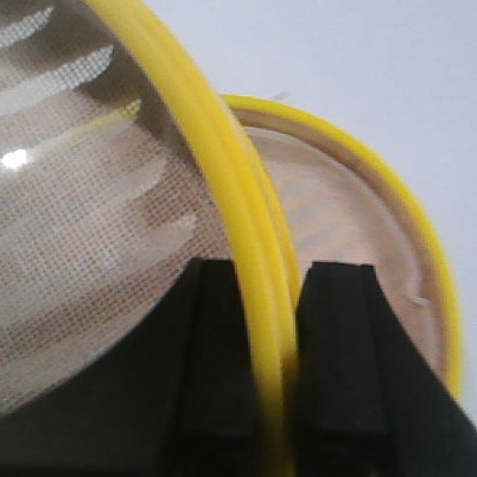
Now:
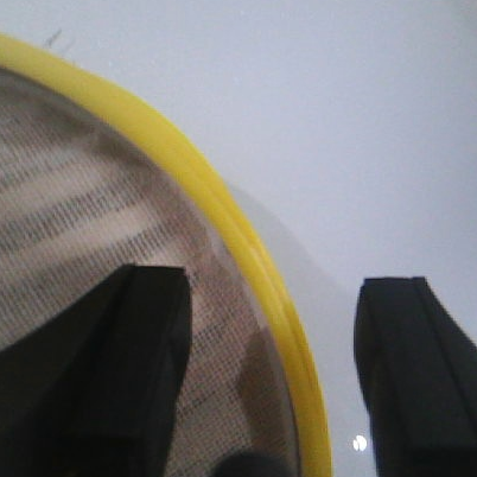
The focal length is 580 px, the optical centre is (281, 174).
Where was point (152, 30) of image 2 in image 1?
[373, 109]
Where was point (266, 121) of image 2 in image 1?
[455, 201]
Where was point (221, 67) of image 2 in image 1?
[424, 150]
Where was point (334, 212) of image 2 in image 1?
out of view
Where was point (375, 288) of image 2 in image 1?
on the gripper
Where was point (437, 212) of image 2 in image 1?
out of view
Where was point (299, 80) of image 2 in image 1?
out of view
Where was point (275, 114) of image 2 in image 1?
[463, 197]
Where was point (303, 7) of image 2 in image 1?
out of view
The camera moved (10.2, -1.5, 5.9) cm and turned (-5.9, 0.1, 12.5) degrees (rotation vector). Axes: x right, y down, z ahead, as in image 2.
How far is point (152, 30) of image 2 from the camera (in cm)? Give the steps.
Same point in image 1: (373, 109)
Lens distortion: small
Corrected for the turn = (373, 109) rotated by (5.9, -0.1, -12.5) degrees = (351, 29)
Disparity in x = 351 - 152 = 199 px
Pixels from centre = 351 - 281 = 70 px
Depth = (focal length × move right - pixels from centre × move ahead) / disparity = (580 × 10.2 - 70 × 5.9) / 199 = (5916 - 413) / 199 = 5503 / 199 = 27.7 cm
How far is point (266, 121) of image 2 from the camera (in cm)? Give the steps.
Same point in image 1: (455, 201)
Lens distortion: small
Corrected for the turn = (455, 201) rotated by (5.9, -0.1, -12.5) degrees = (450, 103)
Disparity in x = 450 - 266 = 184 px
Pixels from centre = 450 - 281 = 169 px
Depth = (focal length × move right - pixels from centre × move ahead) / disparity = (580 × 10.2 - 169 × 5.9) / 184 = (5916 - 997.1) / 184 = 4918.9 / 184 = 26.7 cm
